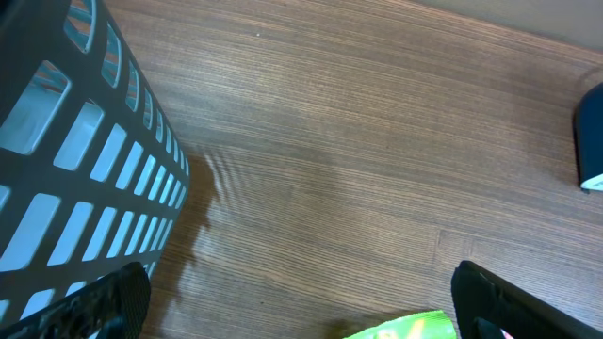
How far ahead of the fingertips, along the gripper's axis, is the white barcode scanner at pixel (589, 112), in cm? 26.4 centimeters
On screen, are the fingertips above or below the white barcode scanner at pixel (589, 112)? below
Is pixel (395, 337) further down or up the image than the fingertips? down
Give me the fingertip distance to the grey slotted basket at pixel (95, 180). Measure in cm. 10.4 centimeters
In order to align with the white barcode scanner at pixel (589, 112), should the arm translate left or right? right
